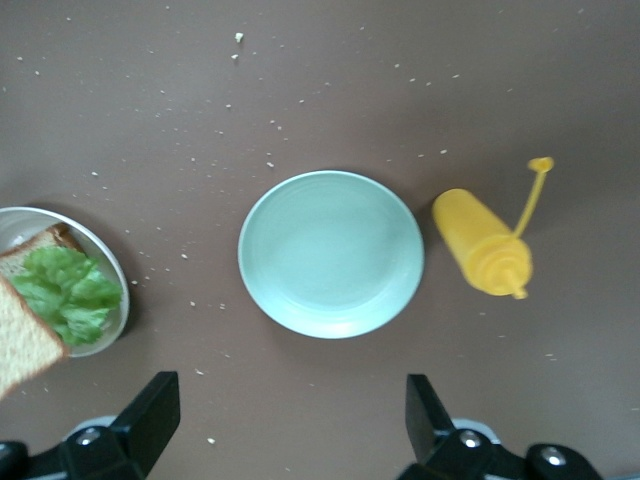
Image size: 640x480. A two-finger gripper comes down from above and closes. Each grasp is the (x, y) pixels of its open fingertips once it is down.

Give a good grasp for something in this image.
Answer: [[452, 279], [526, 226]]

